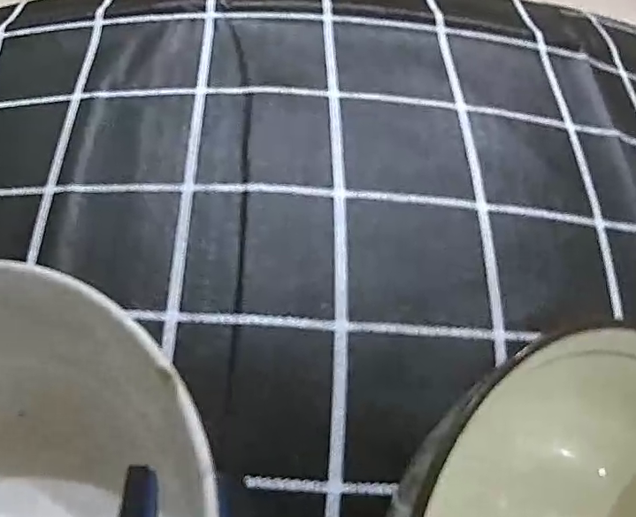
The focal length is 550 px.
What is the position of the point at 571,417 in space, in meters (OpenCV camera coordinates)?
(0.065, 0.036, 0.121)

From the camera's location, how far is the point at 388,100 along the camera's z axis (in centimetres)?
20.6

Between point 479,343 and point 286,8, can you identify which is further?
point 286,8

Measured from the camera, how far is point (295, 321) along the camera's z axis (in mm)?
160

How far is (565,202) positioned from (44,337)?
0.182 meters

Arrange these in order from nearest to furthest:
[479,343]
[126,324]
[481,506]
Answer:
1. [126,324]
2. [481,506]
3. [479,343]

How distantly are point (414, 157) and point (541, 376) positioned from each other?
4.15 inches

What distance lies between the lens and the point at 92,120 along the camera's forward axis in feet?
0.631

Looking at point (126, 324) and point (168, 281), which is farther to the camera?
point (168, 281)

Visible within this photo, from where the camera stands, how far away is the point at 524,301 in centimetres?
17.1

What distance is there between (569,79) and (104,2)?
8.67 inches

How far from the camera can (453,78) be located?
0.216 metres

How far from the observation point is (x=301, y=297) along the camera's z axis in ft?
0.539

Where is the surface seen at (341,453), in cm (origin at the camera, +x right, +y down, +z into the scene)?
(0.8, 5.3, 14.4)

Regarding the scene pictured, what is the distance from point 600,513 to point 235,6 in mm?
240

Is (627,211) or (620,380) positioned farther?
(627,211)

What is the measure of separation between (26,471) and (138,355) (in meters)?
0.064

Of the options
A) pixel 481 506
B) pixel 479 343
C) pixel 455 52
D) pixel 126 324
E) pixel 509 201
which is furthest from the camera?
pixel 455 52

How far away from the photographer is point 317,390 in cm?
15.1

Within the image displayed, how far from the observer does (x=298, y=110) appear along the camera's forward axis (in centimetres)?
19.9

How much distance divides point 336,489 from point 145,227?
102 millimetres

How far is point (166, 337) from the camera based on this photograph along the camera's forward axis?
0.508ft

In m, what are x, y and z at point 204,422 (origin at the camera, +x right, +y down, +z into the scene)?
(-0.031, 0.046, 0.144)
